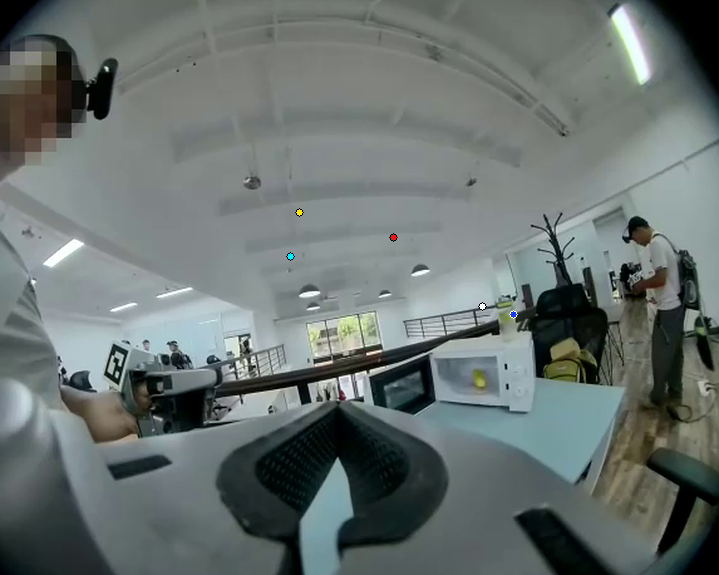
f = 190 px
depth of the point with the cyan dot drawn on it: 4.71 m.
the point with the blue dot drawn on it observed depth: 0.63 m.
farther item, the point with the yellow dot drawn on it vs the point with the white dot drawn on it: The point with the white dot drawn on it.
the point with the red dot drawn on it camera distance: 4.98 m.
